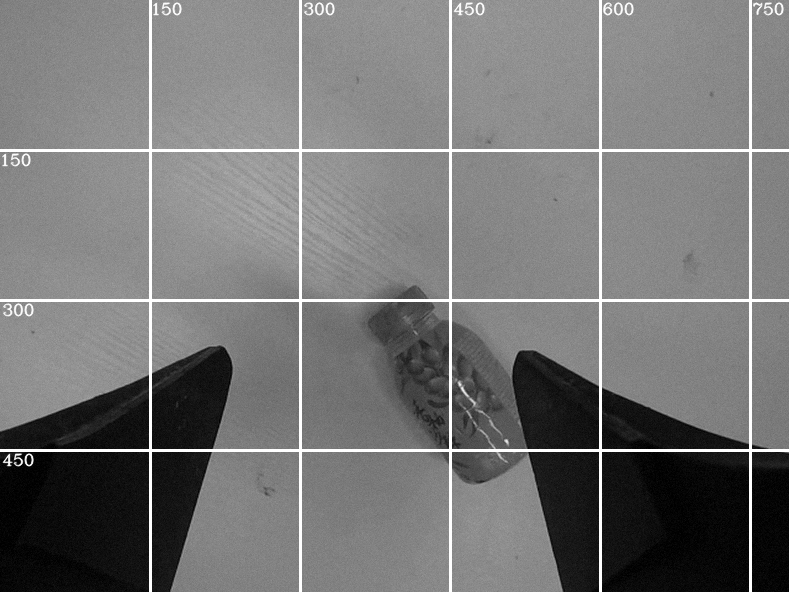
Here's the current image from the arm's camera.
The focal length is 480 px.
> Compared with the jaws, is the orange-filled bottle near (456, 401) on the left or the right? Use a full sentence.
From the hand's current position, the orange-filled bottle near (456, 401) is to the right.
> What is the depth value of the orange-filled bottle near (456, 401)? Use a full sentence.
Along the camera's viewing axis, the orange-filled bottle near (456, 401) is 265 mm out.
